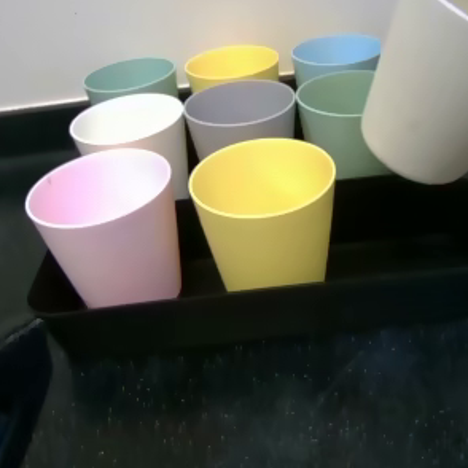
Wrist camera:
### If this photo were printed on thin paper and viewed from the back against a light, which side would the white cup at pixel x=467, y=75 be on, right or left?
Left

### If someone named the wrong side of the grey cup at pixel x=241, y=110 for the light blue cup at pixel x=362, y=48 from the camera's view, which side would the error say: right or left?
Left

### Interpolating halfway from the yellow plastic cup at pixel x=263, y=182 toward the white cup at pixel x=467, y=75, is the new point to the left or right of where you started?
Right

### If this photo were flipped left to right, which half would the light blue cup at pixel x=362, y=48 appear in, left or right?
Left

### With y growing downward, would a filter keeping objects whose y is greater than the y of the yellow plastic cup at pixel x=263, y=182 keep the grey cup at pixel x=241, y=110?
No

### Would it be incorrect to say the white cup at pixel x=467, y=75 sits farther from the lens than the yellow plastic cup at pixel x=263, y=182?
Yes

